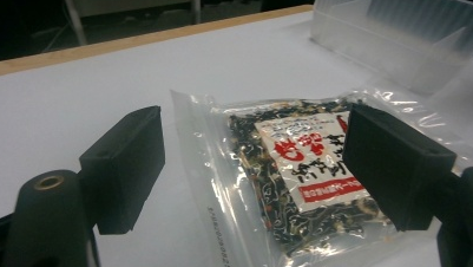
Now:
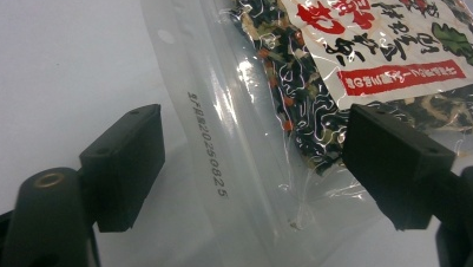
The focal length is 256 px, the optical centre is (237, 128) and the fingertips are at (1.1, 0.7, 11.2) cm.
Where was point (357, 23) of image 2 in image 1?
[313, 151]
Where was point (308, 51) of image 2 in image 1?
[280, 174]
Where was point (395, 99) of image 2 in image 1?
[338, 202]
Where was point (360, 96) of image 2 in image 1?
[314, 202]
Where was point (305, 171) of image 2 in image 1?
[279, 254]
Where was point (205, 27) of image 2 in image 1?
[216, 160]
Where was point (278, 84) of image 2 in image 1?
[262, 197]
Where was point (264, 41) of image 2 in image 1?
[253, 169]
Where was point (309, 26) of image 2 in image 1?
[281, 157]
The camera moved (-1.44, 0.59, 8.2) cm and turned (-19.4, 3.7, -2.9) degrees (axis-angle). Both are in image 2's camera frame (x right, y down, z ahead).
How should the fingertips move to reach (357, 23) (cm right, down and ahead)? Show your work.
In image 1: (313, 151)
Lens distortion: small
Without the rotation = (313, 151) rotated by (19.4, -3.7, 2.9) degrees = (298, 67)
Parallax in x = 298 - 357 = -59 px
Pixels from centre = 298 - 237 = 61 px
Depth = (focal length * move right - pixels from centre * move ahead) / parallax = (256 * (-1.44) - 61 * 8.2) / (-59) = (-368.64 - 500.2) / (-59) = -868.84 / (-59) = 14.7 cm
Right of the camera = (x - centre x) * depth / focal length = (357 - 237) * 14.7 / 256 = 6.9 cm
Down from the camera = (y - centre y) * depth / focal length = (23 - 128) * 14.7 / 256 = -6.0 cm
From the fingertips = (right, down, depth) - fingertips = (6.9, -6.0, 14.7) - (1.1, 0.7, 11.2) = (5.8, -6.7, 3.5) cm
Between the fingers? no
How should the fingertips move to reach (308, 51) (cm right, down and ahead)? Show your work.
In image 1: (280, 174)
Lens distortion: small
Without the rotation = (280, 174) rotated by (19.4, -3.7, 2.9) degrees = (263, 88)
Parallax in x = 263 - 308 = -45 px
Pixels from centre = 263 - 237 = 26 px
Depth = (focal length * move right - pixels from centre * move ahead) / parallax = (256 * (-1.44) - 26 * 8.2) / (-45) = (-368.64 - 213.2) / (-45) = -581.84 / (-45) = 12.9 cm
Right of the camera = (x - centre x) * depth / focal length = (308 - 237) * 12.9 / 256 = 3.6 cm
Down from the camera = (y - centre y) * depth / focal length = (51 - 128) * 12.9 / 256 = -3.9 cm
From the fingertips = (right, down, depth) - fingertips = (3.6, -3.9, 12.9) - (1.1, 0.7, 11.2) = (2.5, -4.6, 1.7) cm
Between the fingers? no
